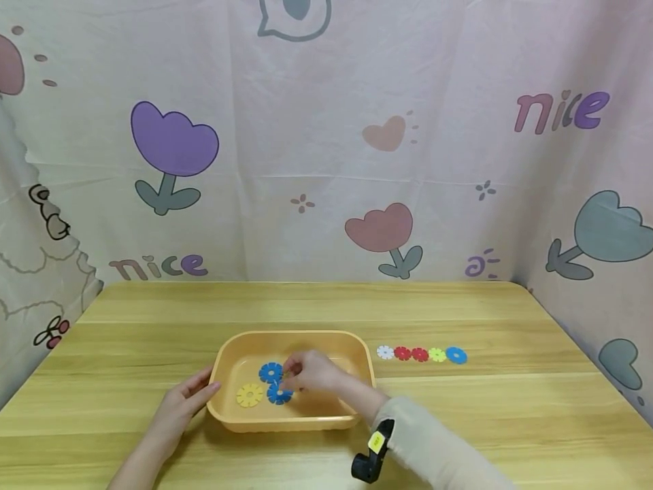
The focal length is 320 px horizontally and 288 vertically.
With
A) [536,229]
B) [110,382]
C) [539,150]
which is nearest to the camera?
[110,382]

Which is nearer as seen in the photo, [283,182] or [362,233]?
[283,182]

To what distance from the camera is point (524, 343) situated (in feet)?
2.08

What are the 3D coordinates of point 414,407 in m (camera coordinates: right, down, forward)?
(0.107, 0.218, 0.381)

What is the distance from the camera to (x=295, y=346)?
56.0cm

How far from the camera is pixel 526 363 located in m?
0.59

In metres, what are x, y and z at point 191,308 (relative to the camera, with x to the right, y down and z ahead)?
(-0.280, 0.147, 0.663)

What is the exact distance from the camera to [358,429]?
46.8 centimetres

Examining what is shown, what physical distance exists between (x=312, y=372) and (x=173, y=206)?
437mm

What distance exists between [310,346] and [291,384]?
0.09 meters

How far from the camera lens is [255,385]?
52.2 cm

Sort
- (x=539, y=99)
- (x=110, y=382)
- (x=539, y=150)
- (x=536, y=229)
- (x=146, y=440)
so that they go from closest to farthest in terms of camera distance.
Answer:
(x=146, y=440) < (x=110, y=382) < (x=539, y=99) < (x=539, y=150) < (x=536, y=229)

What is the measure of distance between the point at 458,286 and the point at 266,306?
0.47m

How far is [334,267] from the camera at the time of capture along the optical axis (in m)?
0.75

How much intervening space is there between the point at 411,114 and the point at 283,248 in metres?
0.40

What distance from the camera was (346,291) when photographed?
0.74 meters

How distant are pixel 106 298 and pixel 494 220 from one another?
2.855 ft

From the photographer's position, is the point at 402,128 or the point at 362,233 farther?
the point at 362,233

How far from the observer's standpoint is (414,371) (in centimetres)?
56.5

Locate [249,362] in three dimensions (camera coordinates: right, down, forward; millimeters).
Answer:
(-135, 229, 557)

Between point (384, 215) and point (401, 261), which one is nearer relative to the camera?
point (384, 215)

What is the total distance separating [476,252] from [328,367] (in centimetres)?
49.9

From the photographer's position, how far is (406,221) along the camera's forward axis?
2.258 ft
